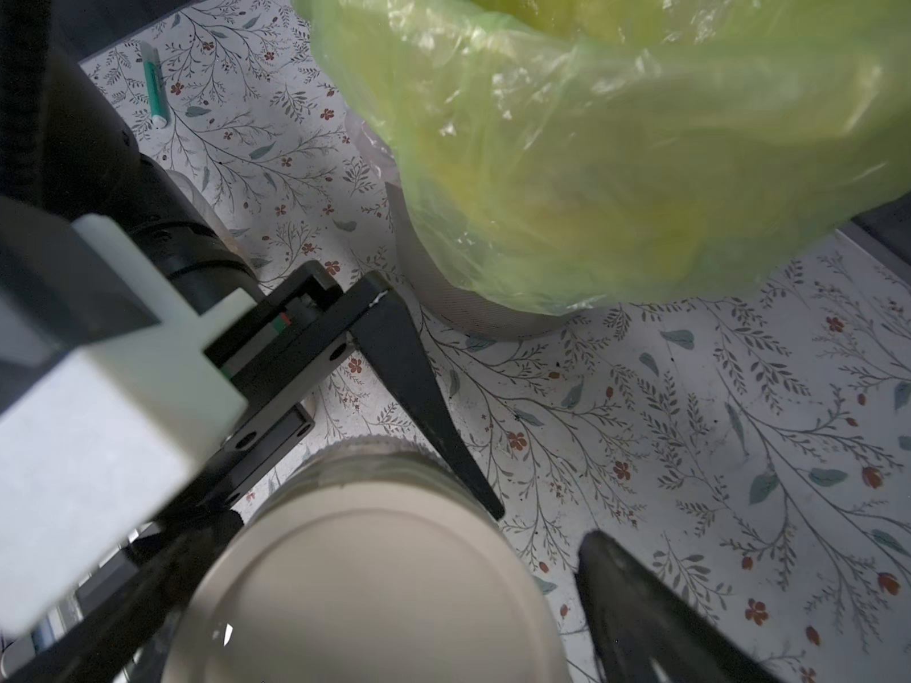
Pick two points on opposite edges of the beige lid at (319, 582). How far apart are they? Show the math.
Physical size ≈ 6.9 cm
Opposite edges: (202, 582), (534, 582)
Size in the image = 534 - 202 = 332 px
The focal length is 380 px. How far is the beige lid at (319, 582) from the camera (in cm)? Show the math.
Depth = focal length * physical size / size in the image = 380 * 6.9 / 332 = 7.9 cm
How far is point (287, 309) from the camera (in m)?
0.128
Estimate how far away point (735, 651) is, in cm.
6.0
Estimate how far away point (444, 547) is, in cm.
8.1
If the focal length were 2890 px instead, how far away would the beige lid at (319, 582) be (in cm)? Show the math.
Depth = focal length * physical size / size in the image = 2890 * 6.9 / 332 = 60.1 cm
